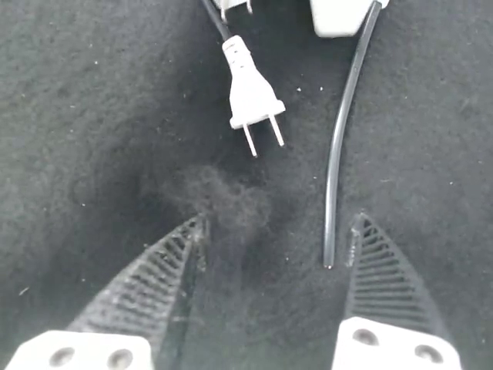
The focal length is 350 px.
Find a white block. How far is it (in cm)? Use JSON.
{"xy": [339, 15], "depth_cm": 16.1}
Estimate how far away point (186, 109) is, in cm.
16.3
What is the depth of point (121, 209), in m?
0.156
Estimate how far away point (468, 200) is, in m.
0.159
